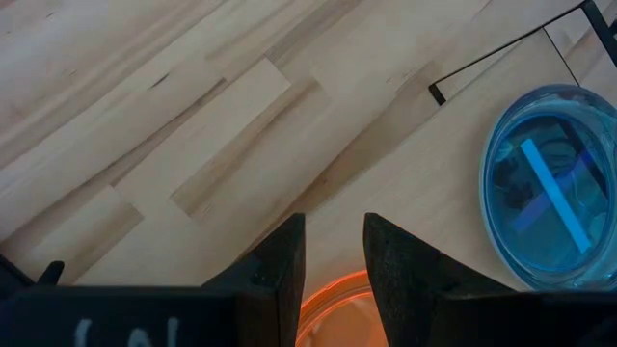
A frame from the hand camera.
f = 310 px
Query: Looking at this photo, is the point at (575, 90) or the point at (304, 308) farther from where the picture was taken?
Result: point at (575, 90)
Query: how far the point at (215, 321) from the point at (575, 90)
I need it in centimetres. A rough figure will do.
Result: 30
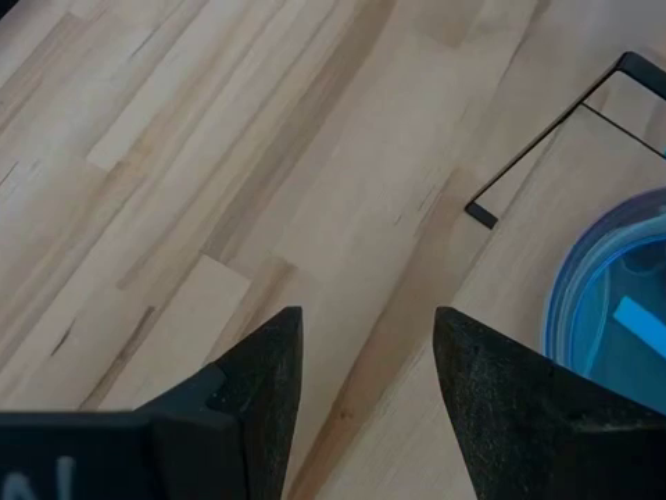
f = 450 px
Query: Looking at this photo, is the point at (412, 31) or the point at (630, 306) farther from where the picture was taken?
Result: point at (412, 31)
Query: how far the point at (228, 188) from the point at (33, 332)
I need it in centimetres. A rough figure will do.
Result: 17
